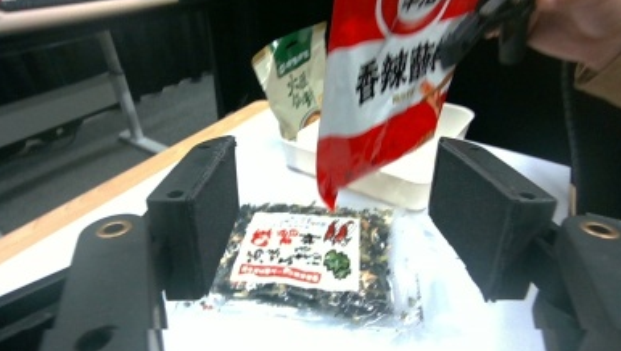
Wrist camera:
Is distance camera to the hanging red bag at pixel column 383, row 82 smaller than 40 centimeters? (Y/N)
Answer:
Y
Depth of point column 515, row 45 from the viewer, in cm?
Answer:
31.8 centimeters
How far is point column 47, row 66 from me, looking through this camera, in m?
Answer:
1.862 meters
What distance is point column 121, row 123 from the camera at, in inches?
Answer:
84.7 inches
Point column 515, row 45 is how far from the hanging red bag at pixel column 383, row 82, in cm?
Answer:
17.1 centimeters
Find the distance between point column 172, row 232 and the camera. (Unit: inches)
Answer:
2.9 inches
